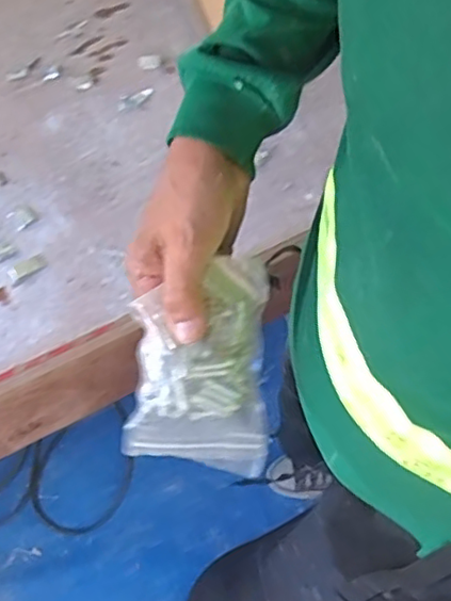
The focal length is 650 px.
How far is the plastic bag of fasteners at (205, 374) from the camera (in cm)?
44.3
